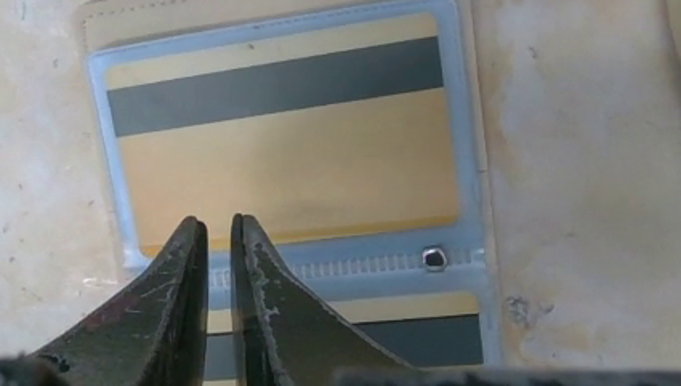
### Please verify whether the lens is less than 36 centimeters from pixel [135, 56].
yes

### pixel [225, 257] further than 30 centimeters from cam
no

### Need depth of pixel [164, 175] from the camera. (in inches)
7.1 inches

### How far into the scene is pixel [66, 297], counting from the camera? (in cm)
19.8 centimeters

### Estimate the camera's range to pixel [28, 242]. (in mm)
195 millimeters

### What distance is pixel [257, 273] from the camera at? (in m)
0.111 meters

